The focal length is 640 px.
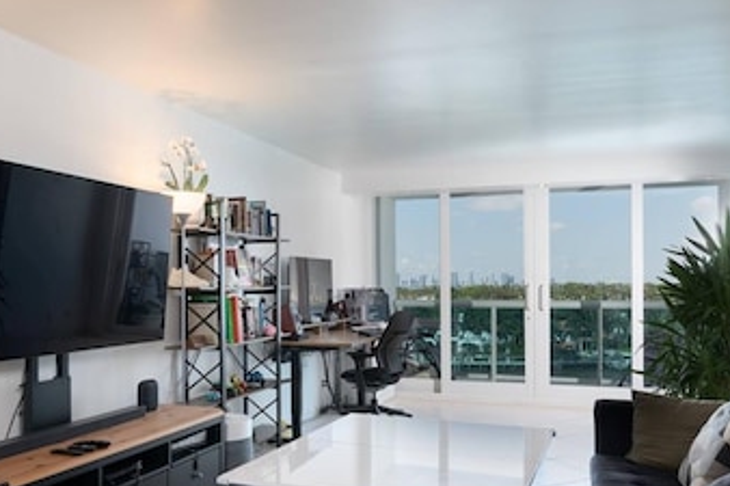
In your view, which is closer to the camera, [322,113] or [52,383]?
[52,383]

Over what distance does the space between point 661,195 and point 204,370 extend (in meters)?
4.55

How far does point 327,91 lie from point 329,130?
1033 millimetres

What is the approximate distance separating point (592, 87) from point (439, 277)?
10.2ft

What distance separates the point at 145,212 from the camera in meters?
3.57

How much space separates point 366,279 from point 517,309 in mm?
1735

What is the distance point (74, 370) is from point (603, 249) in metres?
4.87

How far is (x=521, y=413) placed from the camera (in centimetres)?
597

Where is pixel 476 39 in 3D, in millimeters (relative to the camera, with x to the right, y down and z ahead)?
(548, -981, 3240)

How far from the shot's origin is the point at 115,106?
3777 mm

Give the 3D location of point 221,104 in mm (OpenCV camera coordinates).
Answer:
(-931, -881, 4309)

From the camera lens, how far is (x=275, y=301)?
15.4 feet

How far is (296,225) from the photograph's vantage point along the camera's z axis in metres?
5.94

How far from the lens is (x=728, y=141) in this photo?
5.56 metres

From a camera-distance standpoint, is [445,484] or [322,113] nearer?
[445,484]

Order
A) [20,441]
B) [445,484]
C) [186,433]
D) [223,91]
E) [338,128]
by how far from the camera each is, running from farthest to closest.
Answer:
1. [338,128]
2. [223,91]
3. [186,433]
4. [20,441]
5. [445,484]

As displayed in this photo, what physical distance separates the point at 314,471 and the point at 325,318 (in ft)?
12.5

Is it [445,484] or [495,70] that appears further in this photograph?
[495,70]

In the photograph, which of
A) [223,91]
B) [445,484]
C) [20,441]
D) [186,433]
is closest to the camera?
[445,484]

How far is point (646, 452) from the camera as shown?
2.76m

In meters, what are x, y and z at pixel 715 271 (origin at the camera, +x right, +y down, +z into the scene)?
(1.87, 0.15, 3.34)

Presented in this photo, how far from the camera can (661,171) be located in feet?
19.5

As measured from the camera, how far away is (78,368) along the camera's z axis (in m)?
3.38
